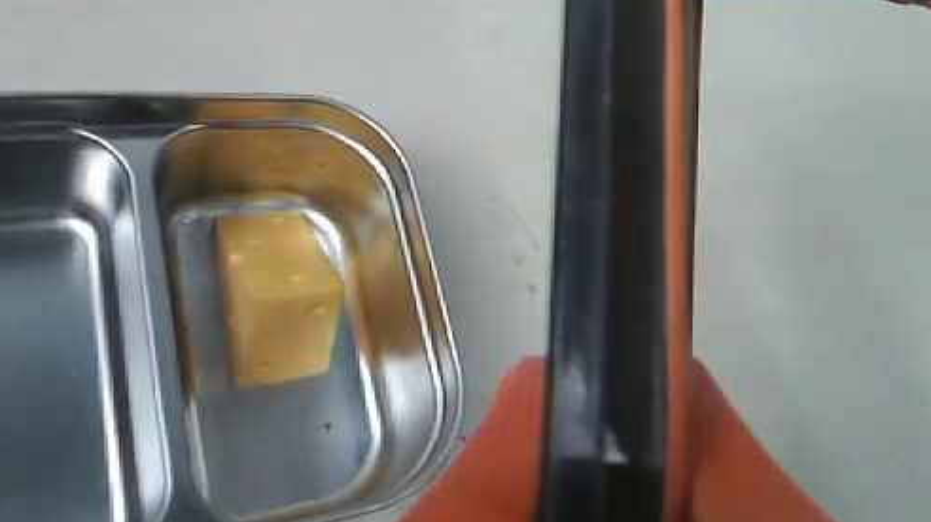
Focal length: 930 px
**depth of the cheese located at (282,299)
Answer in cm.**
32.3 centimetres.

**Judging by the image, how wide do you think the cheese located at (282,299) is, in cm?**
4.3 centimetres.

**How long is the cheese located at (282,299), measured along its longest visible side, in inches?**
2.7 inches.

